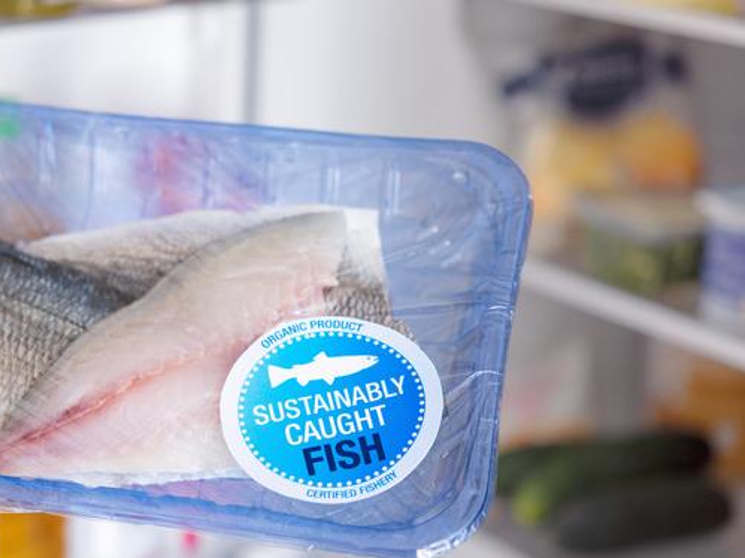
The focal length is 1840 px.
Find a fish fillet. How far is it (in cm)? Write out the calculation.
Pixel: (167, 361)
Edge pixels: (9, 475), (344, 218)
Apparent size = √((344 - 9)² + (475 - 218)²) = 422 px
Actual size ≈ 15.3 cm
Distance = focal length · actual size / apparent size = 1840 · 15.3 / 422 = 66.7 cm
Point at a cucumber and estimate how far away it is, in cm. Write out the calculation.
Pixel: (572, 448)
Edge pixels: (499, 470), (702, 433)
Apparent size = √((702 - 499)² + (470 - 433)²) = 206 px
Actual size ≈ 11.8 cm
Distance = focal length · actual size / apparent size = 1840 · 11.8 / 206 = 105.4 cm
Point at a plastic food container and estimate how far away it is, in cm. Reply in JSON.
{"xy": [161, 178], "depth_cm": 74.7}
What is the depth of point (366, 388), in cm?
65.0
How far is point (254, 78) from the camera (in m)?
1.017
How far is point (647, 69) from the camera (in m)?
1.025
